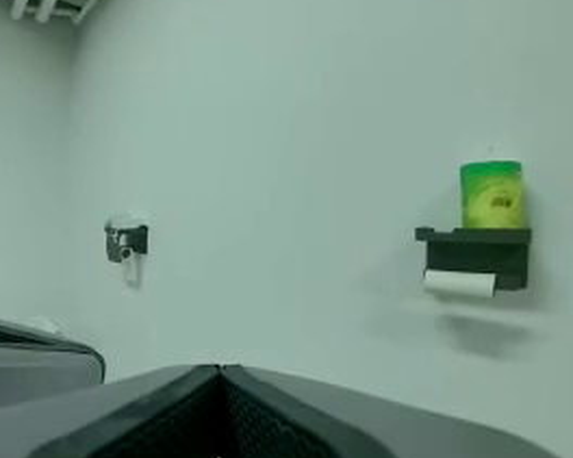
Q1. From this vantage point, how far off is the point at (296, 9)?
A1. Around 75.3 centimeters.

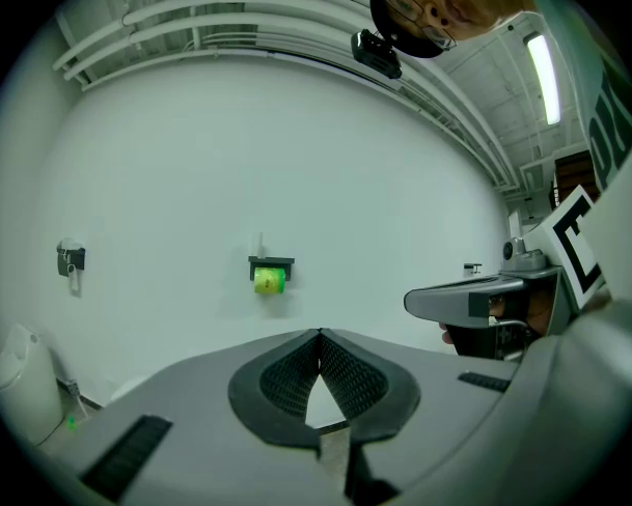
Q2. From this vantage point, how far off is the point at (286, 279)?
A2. Around 67.2 centimeters.

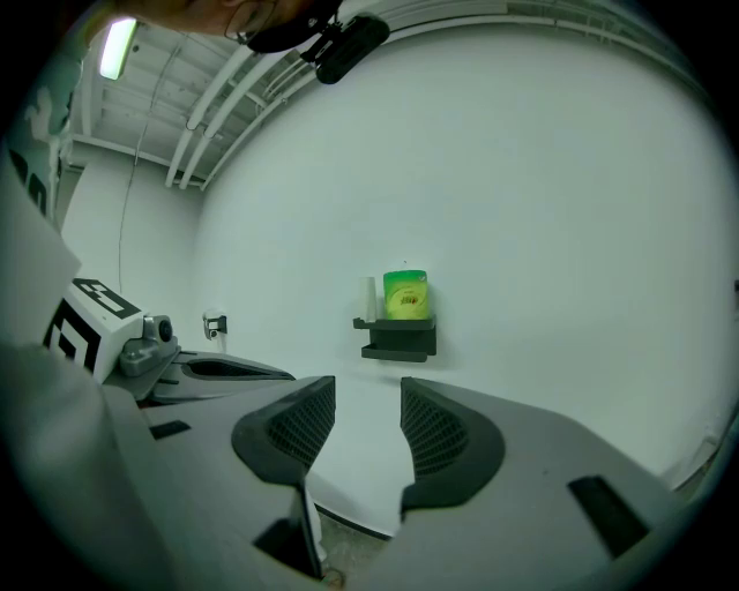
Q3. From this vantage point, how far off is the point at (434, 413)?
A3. Around 7.3 centimeters.

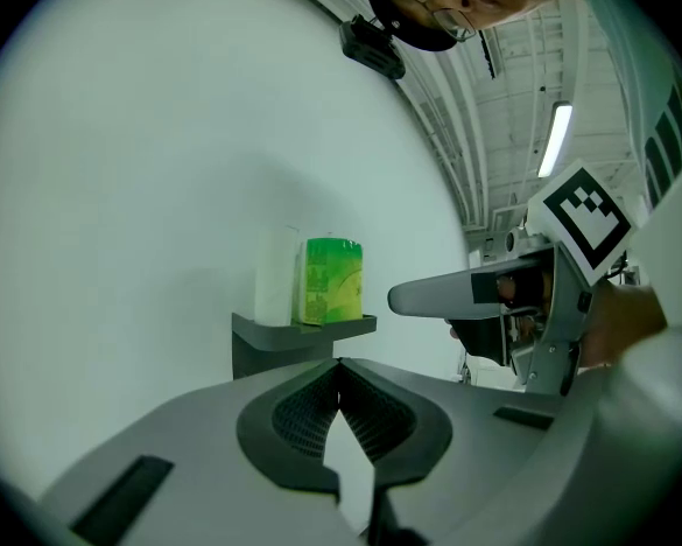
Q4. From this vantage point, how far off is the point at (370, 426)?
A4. Around 7.4 centimeters.

